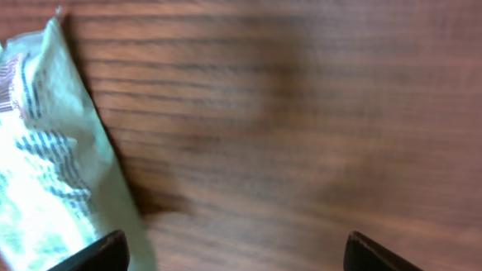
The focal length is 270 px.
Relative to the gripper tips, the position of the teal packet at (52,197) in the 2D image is higher.
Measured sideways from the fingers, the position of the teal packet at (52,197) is 7.7 centimeters left.
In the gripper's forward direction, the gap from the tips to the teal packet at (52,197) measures 2.1 centimeters.
